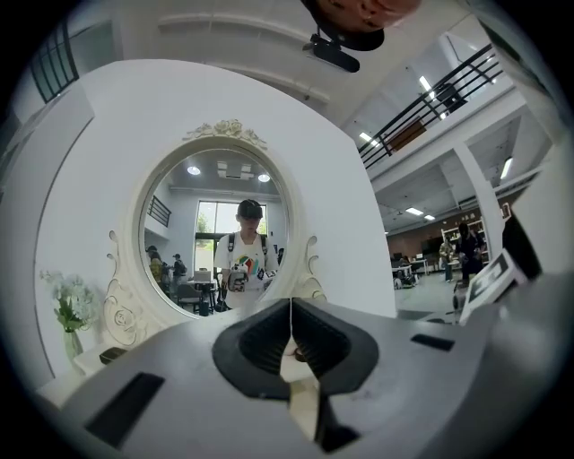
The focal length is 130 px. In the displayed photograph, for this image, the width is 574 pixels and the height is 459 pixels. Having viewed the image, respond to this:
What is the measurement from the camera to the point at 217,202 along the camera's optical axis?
39.7 centimetres

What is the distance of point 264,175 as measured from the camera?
1.552 feet

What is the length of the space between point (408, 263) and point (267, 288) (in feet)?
20.39

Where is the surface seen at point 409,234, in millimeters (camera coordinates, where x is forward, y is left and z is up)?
(4494, -4972, -153)

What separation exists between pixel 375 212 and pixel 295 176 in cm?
57.7

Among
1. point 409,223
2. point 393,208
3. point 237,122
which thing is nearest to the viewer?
point 237,122

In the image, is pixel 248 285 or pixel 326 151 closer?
pixel 248 285

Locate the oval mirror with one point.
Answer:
(221, 224)

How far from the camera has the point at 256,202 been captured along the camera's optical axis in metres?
0.44

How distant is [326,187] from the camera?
55.7 cm

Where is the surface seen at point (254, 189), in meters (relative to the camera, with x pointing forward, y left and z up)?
(0.448, 0.120, 0.143)

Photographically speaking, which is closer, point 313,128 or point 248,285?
point 248,285

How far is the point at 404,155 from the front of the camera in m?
1.74

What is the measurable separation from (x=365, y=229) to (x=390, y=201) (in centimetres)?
356.3

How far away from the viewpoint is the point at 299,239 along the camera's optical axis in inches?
16.04

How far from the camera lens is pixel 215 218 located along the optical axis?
382 mm

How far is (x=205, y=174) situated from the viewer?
401mm

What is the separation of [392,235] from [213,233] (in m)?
6.79
